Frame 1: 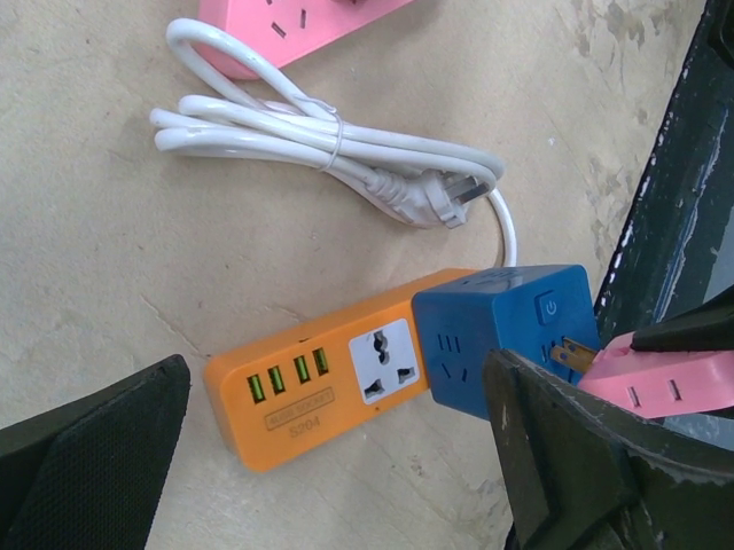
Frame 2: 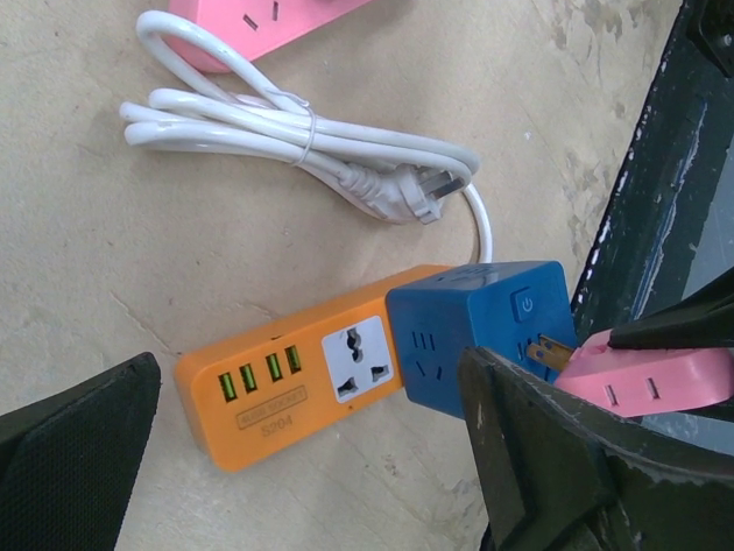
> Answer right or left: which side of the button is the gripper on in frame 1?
left
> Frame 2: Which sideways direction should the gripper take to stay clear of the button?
left
